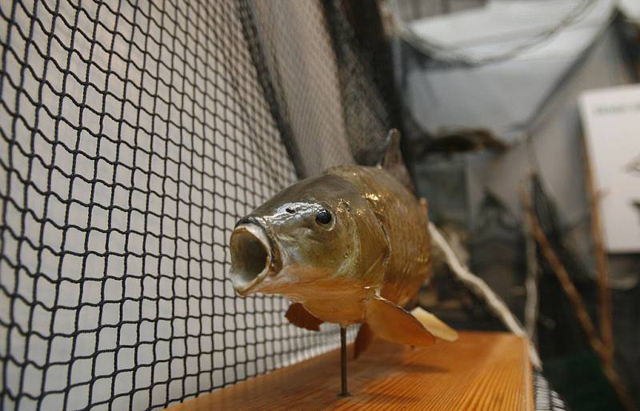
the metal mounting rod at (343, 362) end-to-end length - 60 mm
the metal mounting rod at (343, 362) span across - 5 mm
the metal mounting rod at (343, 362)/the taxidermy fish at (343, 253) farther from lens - the metal mounting rod
